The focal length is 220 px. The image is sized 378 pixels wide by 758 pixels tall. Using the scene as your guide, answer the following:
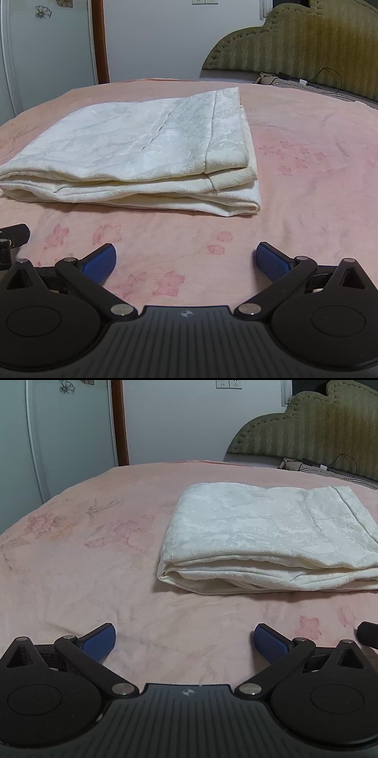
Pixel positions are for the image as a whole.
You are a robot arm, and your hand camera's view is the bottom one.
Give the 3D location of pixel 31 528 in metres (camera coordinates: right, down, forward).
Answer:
(-0.263, -0.070, 0.288)

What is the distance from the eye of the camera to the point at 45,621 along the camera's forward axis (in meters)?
0.14

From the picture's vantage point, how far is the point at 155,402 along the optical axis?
1215 mm

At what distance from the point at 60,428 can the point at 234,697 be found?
1235 mm

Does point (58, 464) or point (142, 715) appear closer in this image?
point (142, 715)

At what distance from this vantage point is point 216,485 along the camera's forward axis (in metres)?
0.31

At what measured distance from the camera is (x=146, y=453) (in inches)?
57.87

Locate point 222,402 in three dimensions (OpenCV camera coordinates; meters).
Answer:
(0.235, -1.152, 1.159)

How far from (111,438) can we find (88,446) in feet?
1.09

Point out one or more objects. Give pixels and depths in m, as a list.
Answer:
- pink bed (59,560): 0.215 m
- pants (278,531): 0.220 m

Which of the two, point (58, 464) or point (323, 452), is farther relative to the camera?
point (323, 452)

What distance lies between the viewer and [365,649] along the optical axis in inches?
4.62

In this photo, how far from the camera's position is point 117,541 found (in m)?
0.25

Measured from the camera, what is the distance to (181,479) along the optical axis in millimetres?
478

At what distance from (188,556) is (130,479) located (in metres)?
0.43

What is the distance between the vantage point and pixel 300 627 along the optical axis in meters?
0.14

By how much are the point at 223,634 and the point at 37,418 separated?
1.10m
